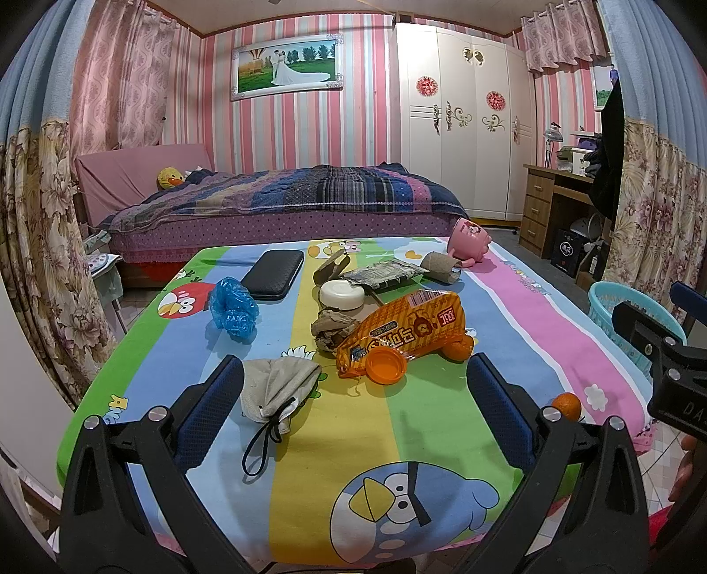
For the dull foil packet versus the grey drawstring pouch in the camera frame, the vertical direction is up.
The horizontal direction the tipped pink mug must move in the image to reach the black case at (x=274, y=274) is left.
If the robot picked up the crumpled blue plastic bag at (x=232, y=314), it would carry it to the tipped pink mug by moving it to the right in the frame.
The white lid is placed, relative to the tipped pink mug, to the left in this shot.
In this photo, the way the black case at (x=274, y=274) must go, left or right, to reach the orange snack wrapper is right.
